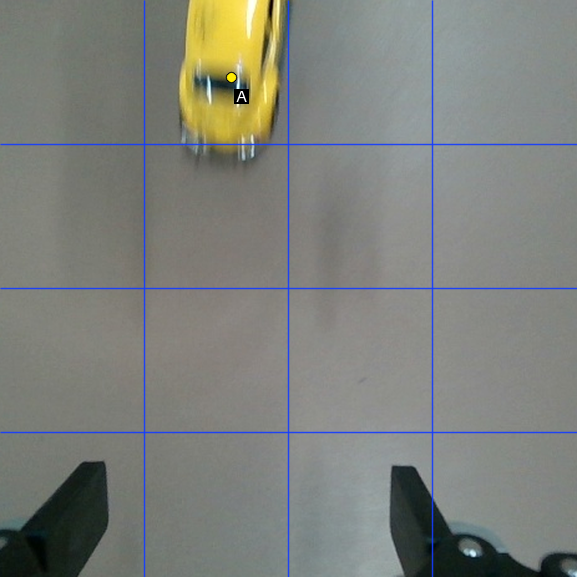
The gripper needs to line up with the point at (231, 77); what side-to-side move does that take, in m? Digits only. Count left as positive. +0.012
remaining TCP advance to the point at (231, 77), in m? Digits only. 0.060
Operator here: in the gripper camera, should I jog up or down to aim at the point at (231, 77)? up
